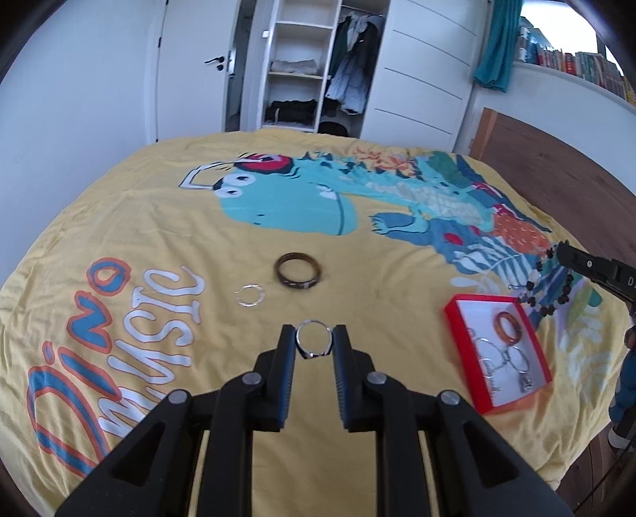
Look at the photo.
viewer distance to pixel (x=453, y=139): 140.8 cm.
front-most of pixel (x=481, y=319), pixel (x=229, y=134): Pixel (x=481, y=319).
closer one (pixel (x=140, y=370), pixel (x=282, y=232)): Pixel (x=140, y=370).
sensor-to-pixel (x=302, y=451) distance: 20.1 cm.
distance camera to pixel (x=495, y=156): 105.9 cm.
